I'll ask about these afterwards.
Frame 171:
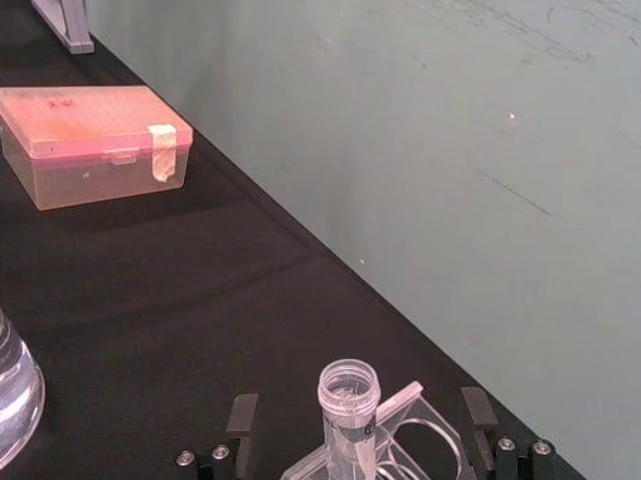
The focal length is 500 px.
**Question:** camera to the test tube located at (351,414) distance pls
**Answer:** About 14.3 cm.

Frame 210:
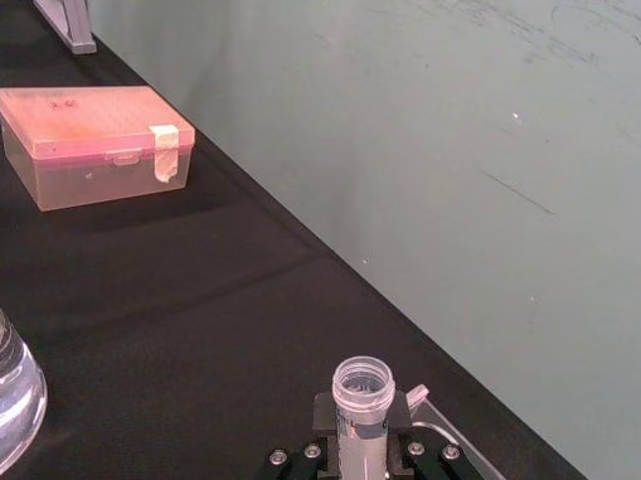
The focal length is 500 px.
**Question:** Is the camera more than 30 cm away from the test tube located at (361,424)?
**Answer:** No.

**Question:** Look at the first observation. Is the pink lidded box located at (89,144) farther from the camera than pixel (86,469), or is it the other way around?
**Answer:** The pink lidded box located at (89,144).

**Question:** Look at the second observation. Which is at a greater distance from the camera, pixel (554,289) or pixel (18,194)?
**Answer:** Pixel (554,289).

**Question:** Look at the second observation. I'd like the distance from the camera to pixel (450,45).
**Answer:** About 66.1 cm.

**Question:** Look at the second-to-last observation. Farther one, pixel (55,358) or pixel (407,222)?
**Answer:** Pixel (407,222).

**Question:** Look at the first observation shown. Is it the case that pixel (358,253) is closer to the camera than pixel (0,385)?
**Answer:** No.

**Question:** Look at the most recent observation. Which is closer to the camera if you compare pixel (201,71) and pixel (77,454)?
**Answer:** Pixel (77,454).

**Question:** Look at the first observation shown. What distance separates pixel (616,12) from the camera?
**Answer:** About 51.2 cm.

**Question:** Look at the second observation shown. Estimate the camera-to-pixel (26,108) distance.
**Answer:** About 34.8 cm.

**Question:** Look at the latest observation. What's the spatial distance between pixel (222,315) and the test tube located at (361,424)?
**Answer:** About 19.5 cm.

